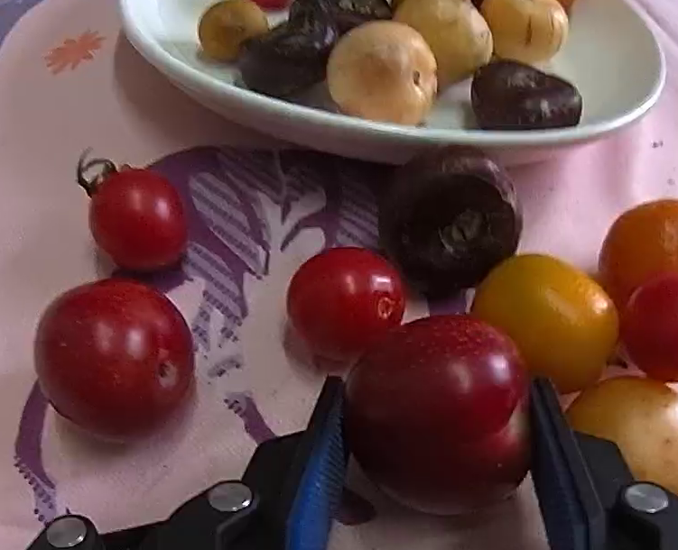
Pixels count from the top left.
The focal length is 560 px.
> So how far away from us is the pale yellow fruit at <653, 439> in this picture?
Depth: 10.7 cm.
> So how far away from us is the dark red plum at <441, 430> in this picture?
Depth: 9.8 cm.
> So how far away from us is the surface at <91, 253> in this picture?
Depth: 16.6 cm.
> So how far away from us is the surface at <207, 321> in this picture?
Depth: 15.6 cm.
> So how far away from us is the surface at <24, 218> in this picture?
Depth: 17.2 cm.
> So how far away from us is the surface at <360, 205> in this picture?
Depth: 18.6 cm.
